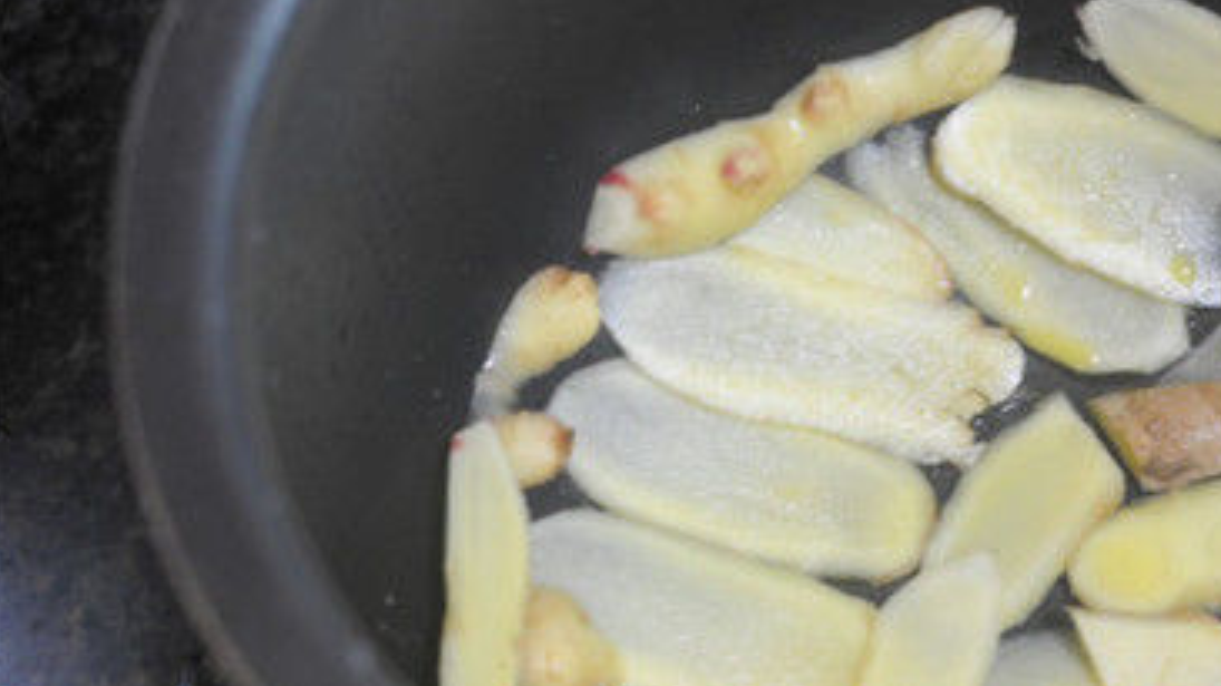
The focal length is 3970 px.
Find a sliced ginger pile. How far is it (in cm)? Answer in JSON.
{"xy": [1165, 580], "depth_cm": 63.8}
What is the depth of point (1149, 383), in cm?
67.4
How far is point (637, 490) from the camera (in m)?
0.654
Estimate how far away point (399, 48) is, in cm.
60.8
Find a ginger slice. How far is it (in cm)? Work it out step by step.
Position in the image: (787, 138)
Edges: (583, 242), (1011, 25)
Span in pixels = sqrt((1011 - 583)^2 + (242 - 25)^2) = 480 px
Actual span ≈ 8.2 cm
Depth = focal length * actual span / span in pixels = 3970 * 8.2 / 480 = 67.8 cm
